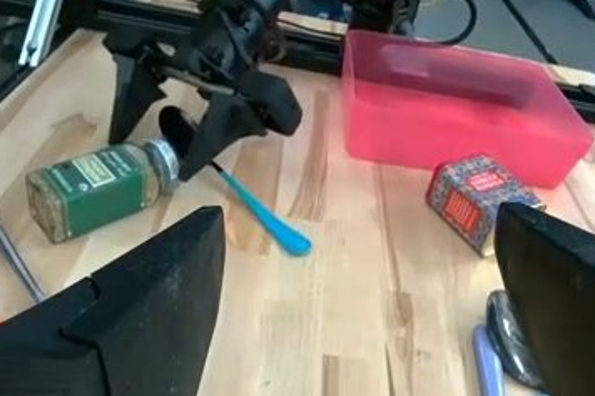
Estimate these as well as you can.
Q: Grasp planning: width of the green-lidded spice jar at pixel (96,187) in centimetres? Reply in plain English.
A: I'd estimate 5.3 cm.
Q: Depth of the green-lidded spice jar at pixel (96,187) from the viewer in centimetres? Reply in plain English.
A: Roughly 38.5 cm.
Q: What's the real length of the green-lidded spice jar at pixel (96,187), longest dimension in centimetres? Reply in plain English.
A: It's 10.8 cm long.
